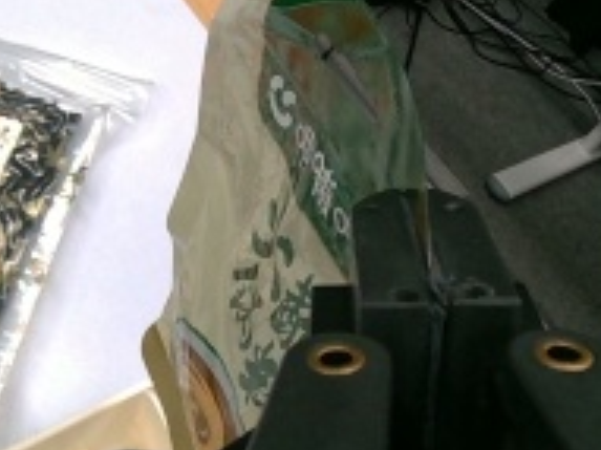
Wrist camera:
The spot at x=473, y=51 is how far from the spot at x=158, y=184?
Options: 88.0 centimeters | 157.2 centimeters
157.2 centimeters
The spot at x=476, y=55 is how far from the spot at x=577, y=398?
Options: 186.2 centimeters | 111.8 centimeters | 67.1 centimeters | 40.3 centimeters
186.2 centimeters
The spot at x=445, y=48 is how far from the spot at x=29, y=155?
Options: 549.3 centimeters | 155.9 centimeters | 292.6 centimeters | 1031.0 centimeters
155.9 centimeters
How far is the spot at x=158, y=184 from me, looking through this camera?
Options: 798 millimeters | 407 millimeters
407 millimeters
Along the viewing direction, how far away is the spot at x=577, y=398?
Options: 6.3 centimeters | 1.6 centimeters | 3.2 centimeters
6.3 centimeters
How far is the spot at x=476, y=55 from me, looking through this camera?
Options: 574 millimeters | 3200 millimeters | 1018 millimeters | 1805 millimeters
1805 millimeters
